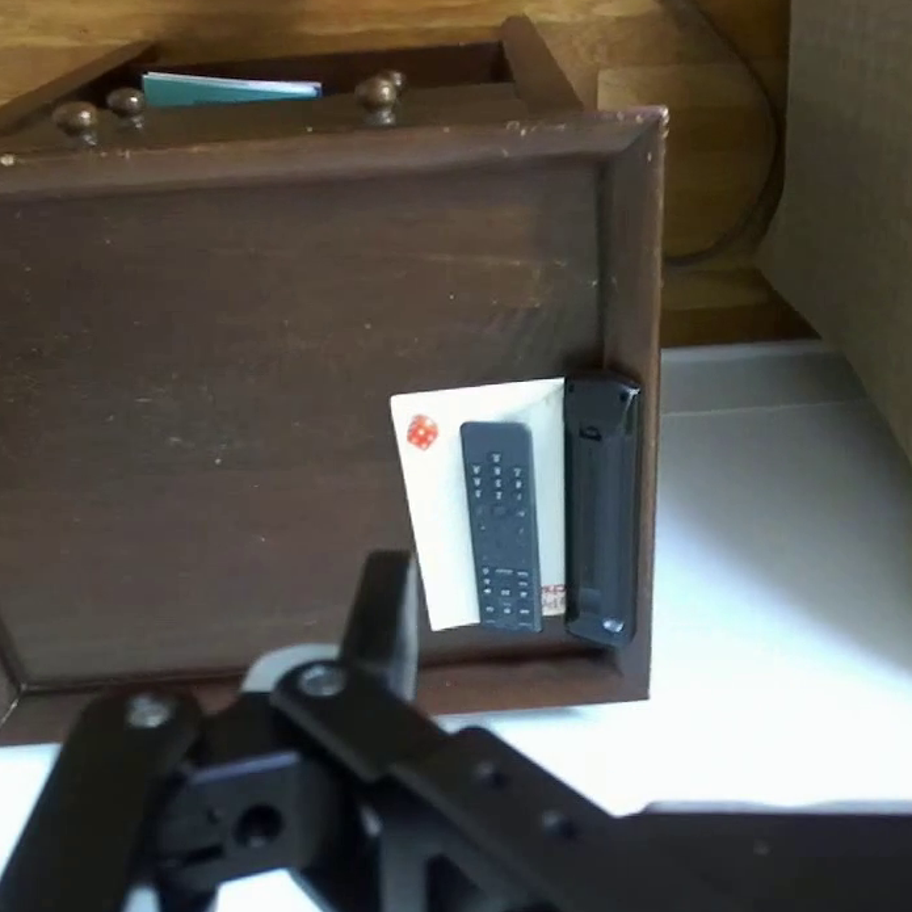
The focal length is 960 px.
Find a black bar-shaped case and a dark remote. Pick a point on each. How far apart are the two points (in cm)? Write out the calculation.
Black bar-shaped case: at (601, 509), depth ≈ 61.6 cm
Dark remote: at (500, 520), depth ≈ 62.6 cm
Gap across the image ≈ 6.5 cm
Depth gap = 62.6 - 61.6 = 1.0 cm
Distance = √(gap across the image² + depth gap²) = √(6.5² + 1.0²) = 6.6 cm
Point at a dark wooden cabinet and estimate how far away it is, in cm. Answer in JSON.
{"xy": [138, 431], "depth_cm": 62.2}
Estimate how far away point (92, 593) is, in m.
0.690
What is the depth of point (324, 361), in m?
0.599
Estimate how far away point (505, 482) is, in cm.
61.0
